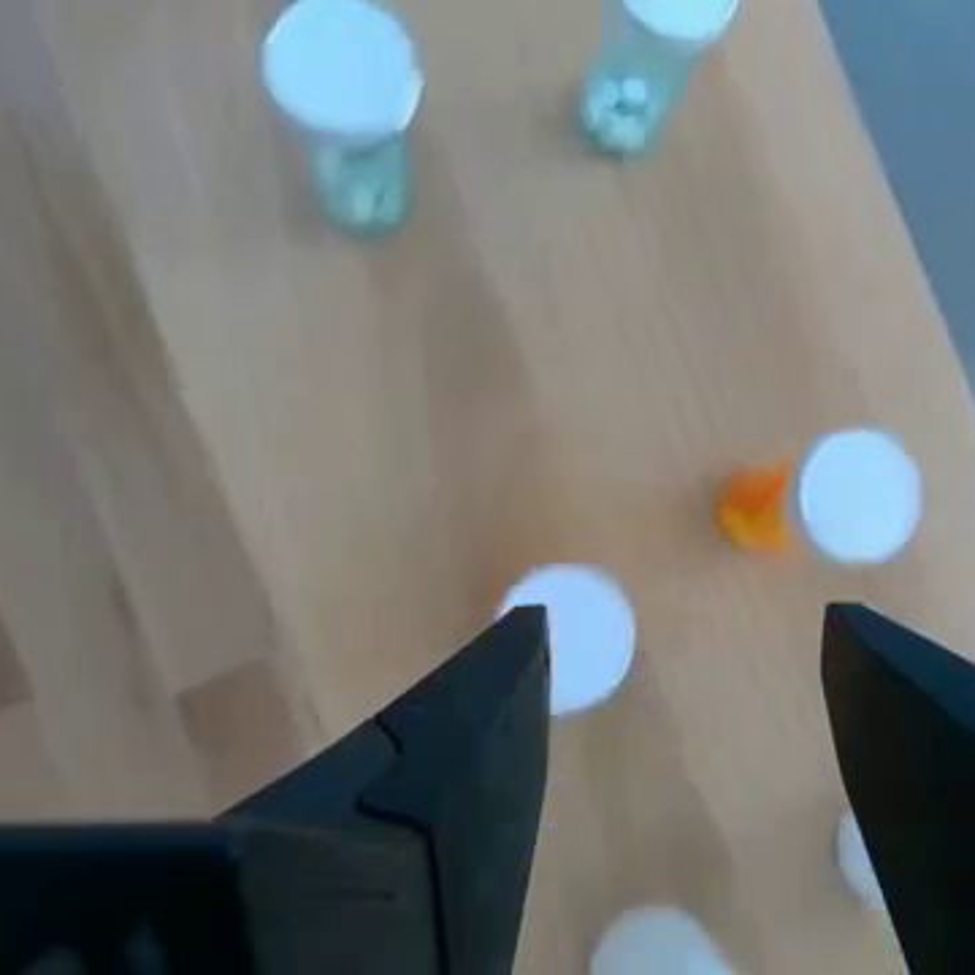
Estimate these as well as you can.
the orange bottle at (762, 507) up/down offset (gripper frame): Down by 25mm
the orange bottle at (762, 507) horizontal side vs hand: Right
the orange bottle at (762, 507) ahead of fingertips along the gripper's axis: 106mm
